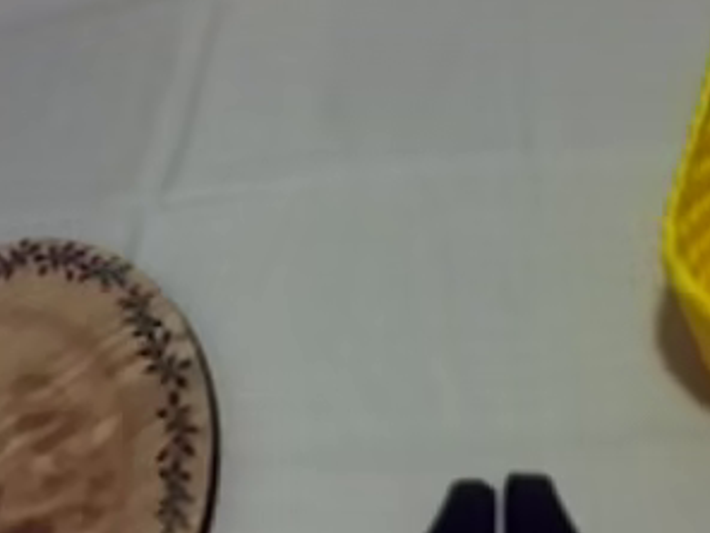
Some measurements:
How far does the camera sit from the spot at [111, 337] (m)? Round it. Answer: I'd say 0.51 m.
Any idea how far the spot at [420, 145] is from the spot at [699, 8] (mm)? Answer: 204 mm or so.
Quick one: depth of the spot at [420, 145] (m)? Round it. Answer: Depth: 0.54 m.
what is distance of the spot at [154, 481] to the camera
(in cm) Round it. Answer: Somewhere near 45 cm.
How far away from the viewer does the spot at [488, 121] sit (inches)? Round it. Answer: Its depth is about 21 in.
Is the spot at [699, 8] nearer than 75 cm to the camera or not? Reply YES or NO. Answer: YES
